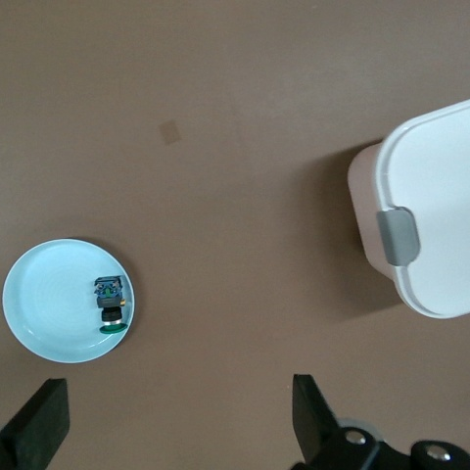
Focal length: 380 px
[request] How far does the arm still need to advance before the fingertips are even with the blue-and-green switch at column 109, row 303 (cm)?
[reply] ~36 cm
[request] For the blue-and-green switch at column 109, row 303, what's the left/right correction for the gripper (cm)?
[reply] left: 13 cm
